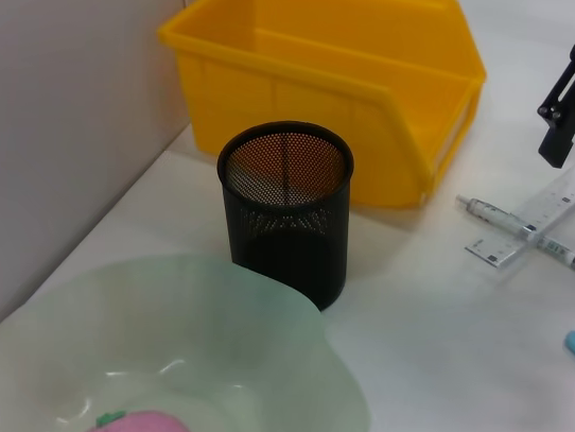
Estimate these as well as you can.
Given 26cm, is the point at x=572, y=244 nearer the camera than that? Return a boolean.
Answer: False
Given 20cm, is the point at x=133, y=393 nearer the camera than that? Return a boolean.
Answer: False
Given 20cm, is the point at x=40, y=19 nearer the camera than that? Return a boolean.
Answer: False
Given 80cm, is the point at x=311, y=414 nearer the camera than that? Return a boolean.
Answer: True
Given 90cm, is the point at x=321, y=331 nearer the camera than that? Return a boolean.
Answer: True
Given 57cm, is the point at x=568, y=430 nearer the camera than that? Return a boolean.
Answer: True
